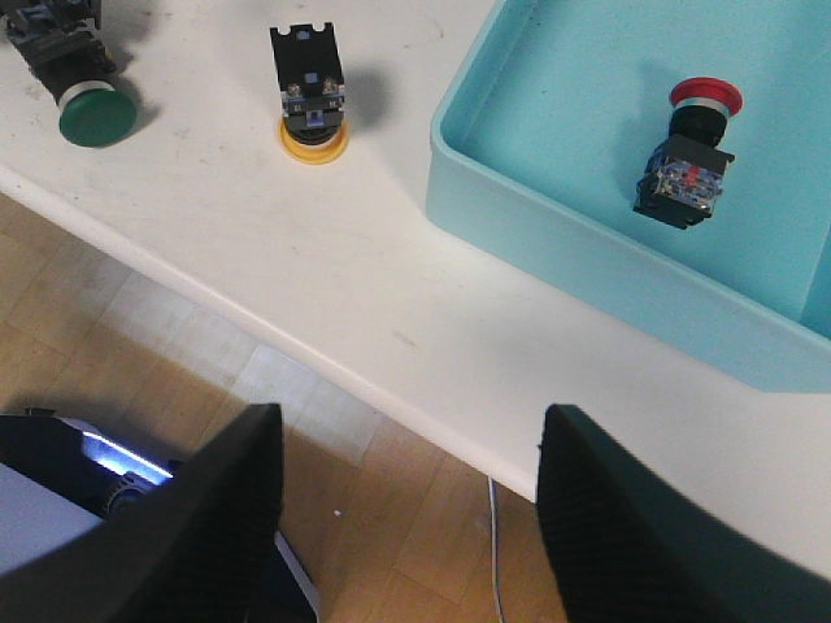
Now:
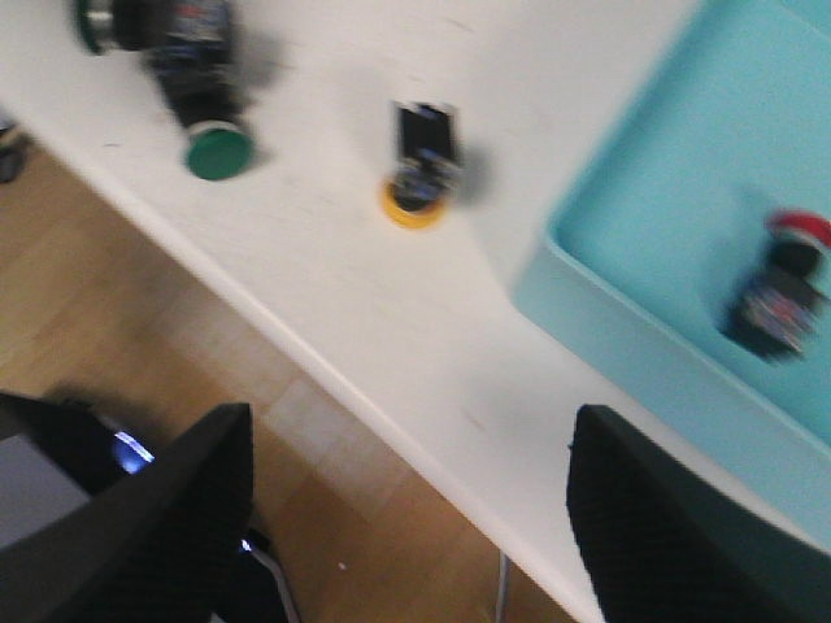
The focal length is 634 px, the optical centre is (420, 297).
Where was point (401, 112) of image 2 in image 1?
[272, 36]
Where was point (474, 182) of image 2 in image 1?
[373, 102]
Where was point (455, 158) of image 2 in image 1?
[342, 79]
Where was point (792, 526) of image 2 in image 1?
[728, 380]
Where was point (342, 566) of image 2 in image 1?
[337, 513]
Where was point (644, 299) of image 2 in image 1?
[559, 191]
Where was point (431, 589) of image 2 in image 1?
[428, 517]
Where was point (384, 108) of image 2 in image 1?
[268, 39]
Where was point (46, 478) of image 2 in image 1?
[21, 487]
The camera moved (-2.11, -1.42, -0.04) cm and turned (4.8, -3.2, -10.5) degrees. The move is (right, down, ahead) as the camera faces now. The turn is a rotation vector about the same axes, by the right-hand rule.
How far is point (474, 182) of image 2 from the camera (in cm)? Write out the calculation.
Same point in image 1: (373, 102)
Lens distortion: small
With the camera's turn undone = (373, 102) rotated by (-4.8, 3.2, 10.5) degrees = (440, 157)
Disparity in x = 440 - 474 = -34 px
Pixels from centre = 440 - 420 = 20 px
Depth = (focal length * move right - pixels from centre * move ahead) / disparity = (634 * (-2.11) - 20 * (-0.04)) / (-34) = (-1337.74 - (-0.8)) / (-34) = -1336.94 / (-34) = 39.3 cm
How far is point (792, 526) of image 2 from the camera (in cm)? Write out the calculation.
Same point in image 1: (728, 380)
Lens distortion: small
With the camera's turn undone = (728, 380) rotated by (-4.8, 3.2, 10.5) degrees = (753, 499)
Disparity in x = 753 - 792 = -39 px
Pixels from centre = 753 - 420 = 333 px
Depth = (focal length * move right - pixels from centre * move ahead) / disparity = (634 * (-2.11) - 333 * (-0.04)) / (-39) = (-1337.74 - (-13.32)) / (-39) = -1324.42 / (-39) = 34.0 cm
